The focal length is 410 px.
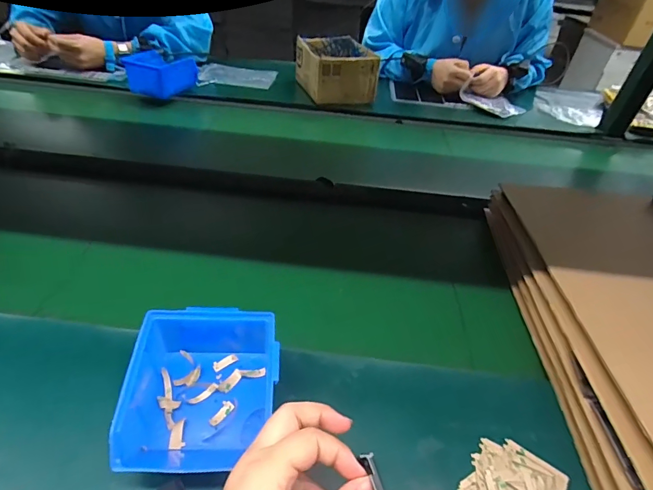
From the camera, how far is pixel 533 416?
416 mm

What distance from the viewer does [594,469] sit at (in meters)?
0.373

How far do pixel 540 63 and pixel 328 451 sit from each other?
127.6 centimetres

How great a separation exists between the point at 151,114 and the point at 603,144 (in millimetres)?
1030

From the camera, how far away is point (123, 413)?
0.312m

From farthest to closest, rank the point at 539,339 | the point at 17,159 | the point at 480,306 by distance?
the point at 17,159
the point at 480,306
the point at 539,339

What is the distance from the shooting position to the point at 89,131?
101.9 cm

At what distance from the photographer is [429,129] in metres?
0.940

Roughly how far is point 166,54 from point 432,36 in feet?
2.331

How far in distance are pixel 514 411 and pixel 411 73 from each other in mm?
946

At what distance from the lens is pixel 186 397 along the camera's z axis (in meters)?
0.376

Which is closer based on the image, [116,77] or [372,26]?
[116,77]

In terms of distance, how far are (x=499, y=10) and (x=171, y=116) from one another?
87.6 centimetres

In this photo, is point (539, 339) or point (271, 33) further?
point (271, 33)

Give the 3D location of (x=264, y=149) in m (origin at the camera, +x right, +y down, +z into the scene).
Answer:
(-0.132, -0.200, 0.856)

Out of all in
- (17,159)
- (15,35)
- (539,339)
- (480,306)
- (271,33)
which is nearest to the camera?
(539,339)

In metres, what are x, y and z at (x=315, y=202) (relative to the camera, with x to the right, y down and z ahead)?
(-0.024, -0.085, 0.819)

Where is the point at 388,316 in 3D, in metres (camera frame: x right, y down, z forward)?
(0.076, 0.089, 0.516)

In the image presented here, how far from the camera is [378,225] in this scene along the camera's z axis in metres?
0.790

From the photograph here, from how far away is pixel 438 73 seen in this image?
42.81 inches

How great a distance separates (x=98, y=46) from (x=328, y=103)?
558 mm

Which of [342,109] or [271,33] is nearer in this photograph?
[342,109]

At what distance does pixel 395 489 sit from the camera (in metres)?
0.358
